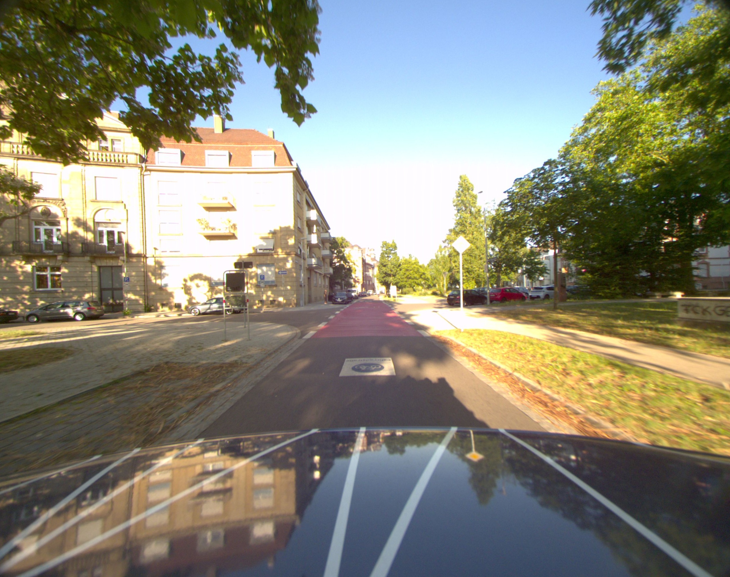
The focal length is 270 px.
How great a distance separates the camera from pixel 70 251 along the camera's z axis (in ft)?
79.1

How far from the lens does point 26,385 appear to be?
4.89 metres

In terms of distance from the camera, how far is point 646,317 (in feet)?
31.7

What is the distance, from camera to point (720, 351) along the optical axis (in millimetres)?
5254

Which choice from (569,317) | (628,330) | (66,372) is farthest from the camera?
(569,317)

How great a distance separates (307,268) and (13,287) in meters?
25.2

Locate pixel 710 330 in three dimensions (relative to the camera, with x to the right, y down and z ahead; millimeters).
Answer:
(8263, 1012, 6512)

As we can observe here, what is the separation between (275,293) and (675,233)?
31.8 meters

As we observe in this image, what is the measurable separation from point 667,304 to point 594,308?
3.52m

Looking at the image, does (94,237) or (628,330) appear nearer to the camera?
(628,330)

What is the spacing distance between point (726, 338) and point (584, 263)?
52.6ft

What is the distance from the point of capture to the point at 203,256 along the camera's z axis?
26.5m

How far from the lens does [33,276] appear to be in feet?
76.5

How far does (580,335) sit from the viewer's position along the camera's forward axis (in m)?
7.51

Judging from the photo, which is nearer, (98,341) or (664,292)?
(98,341)

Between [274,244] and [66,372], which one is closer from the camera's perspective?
[66,372]

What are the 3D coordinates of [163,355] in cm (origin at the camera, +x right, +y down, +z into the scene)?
(-537, 178, 708)

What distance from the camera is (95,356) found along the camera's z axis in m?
6.94

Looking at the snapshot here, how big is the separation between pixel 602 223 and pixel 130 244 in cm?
3528

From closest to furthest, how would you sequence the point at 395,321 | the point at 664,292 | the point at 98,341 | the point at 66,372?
the point at 66,372 < the point at 98,341 < the point at 395,321 < the point at 664,292

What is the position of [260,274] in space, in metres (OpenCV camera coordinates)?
(-10.62, -1.38, 27.18)

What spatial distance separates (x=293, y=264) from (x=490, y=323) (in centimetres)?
2090

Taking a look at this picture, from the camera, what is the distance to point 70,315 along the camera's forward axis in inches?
788
